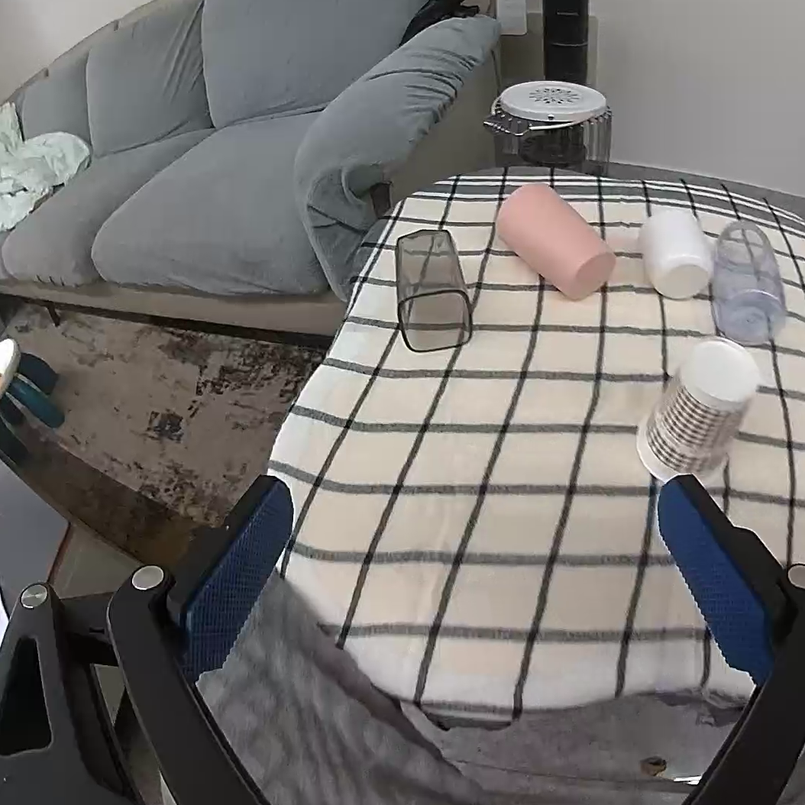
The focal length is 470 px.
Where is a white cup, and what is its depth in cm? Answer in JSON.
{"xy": [677, 253], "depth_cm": 38.7}
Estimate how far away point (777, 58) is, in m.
0.962
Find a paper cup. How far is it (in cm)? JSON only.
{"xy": [686, 436], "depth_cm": 27.7}
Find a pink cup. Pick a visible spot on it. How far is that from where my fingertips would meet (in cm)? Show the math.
Where the fingertips would meet: at (471, 472), depth ~ 13.1 cm
Pink cup: at (546, 232), depth ~ 41.4 cm
Ahead = object depth - fingertip depth = 41.4 - 13.1 = 28.3 cm
Right of the fingertips ~ 6.8 cm
Down from the fingertips ~ -14.2 cm
Distance = sqrt(ahead**2 + right**2 + down**2) = sqrt(28.3**2 + 6.8**2 + (-14.2)**2) = 32.4 cm
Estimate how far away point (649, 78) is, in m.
1.155
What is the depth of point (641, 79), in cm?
116.3
